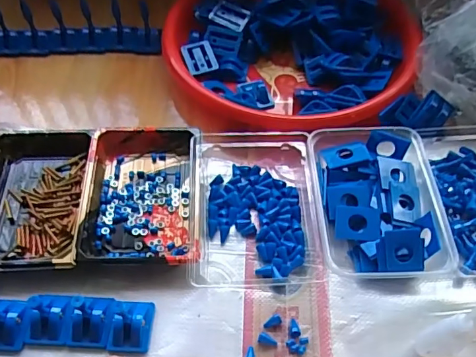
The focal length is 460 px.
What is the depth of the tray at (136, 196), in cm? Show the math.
Opposite edges: (136, 129), (136, 261)
Real size ~ 12.8 cm
Size in pixels = 261 - 129 = 132 px
Distance = focal length * real size / size in pixels = 460 * 12.8 / 132 = 44.6 cm
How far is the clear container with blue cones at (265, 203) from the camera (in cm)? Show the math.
Opposite edges: (257, 133), (257, 286)
Real size ~ 14.9 cm
Size in pixels = 286 - 133 = 153 px
Distance = focal length * real size / size in pixels = 460 * 14.9 / 153 = 44.8 cm
